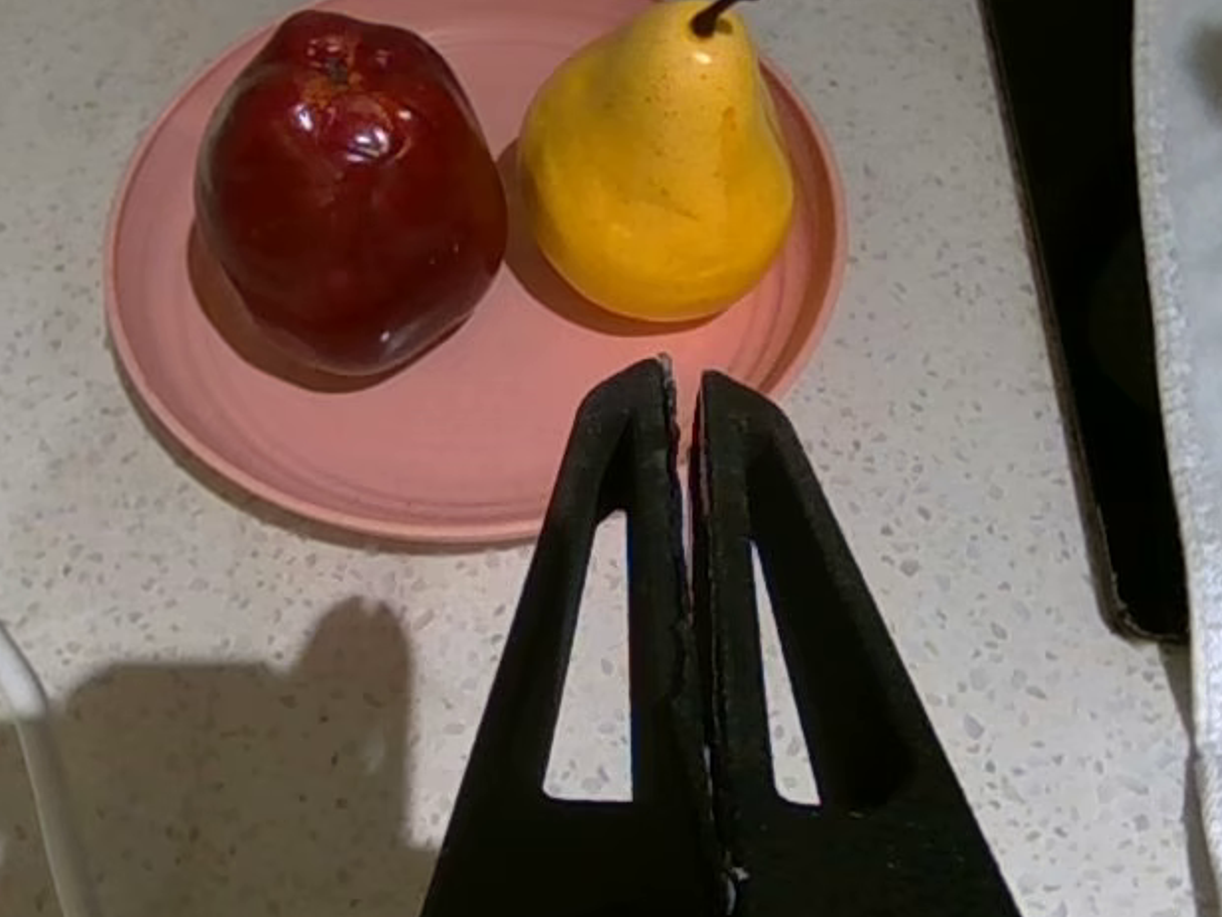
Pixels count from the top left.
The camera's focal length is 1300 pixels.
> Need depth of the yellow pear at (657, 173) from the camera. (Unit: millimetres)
I'd estimate 315 millimetres.
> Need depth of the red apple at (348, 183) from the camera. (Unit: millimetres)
I'd estimate 282 millimetres.
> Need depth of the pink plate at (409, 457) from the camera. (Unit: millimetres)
I'd estimate 332 millimetres.
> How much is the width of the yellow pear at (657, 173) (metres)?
That'd be about 0.065 metres.
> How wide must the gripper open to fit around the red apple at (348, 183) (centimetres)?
6.9 centimetres
